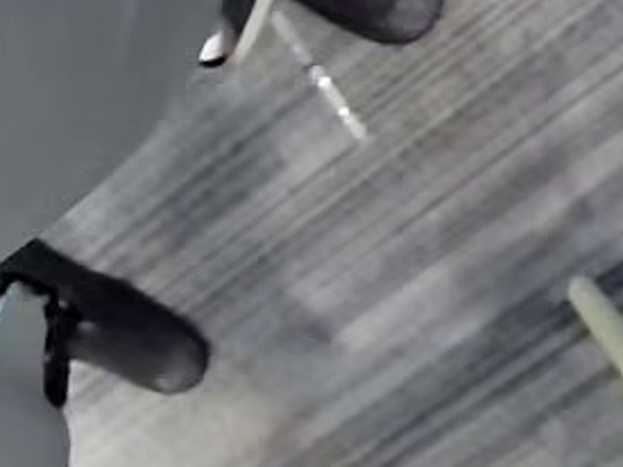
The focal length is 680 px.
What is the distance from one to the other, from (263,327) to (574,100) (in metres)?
0.372

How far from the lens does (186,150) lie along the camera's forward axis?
25.37 inches

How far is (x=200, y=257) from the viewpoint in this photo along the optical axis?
673mm

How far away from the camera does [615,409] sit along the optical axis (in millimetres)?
711

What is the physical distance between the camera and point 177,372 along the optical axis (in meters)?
0.690

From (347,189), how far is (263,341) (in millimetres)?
181

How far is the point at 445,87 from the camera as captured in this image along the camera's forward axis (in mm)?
615

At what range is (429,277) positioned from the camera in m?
0.671

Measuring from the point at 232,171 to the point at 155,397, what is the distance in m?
0.265

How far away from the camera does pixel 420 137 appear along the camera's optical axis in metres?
0.626

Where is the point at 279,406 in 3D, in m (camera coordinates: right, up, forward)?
(-0.034, -0.187, 0.733)

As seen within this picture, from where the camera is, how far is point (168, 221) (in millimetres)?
664

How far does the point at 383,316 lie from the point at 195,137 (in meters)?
0.244

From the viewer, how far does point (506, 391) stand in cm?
71.2

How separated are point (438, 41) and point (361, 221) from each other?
173 mm

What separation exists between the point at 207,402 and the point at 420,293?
0.256 m

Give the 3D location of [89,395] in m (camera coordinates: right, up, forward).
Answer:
(-0.226, -0.170, 0.737)

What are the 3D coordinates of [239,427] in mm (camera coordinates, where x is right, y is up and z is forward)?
(-78, -210, 738)
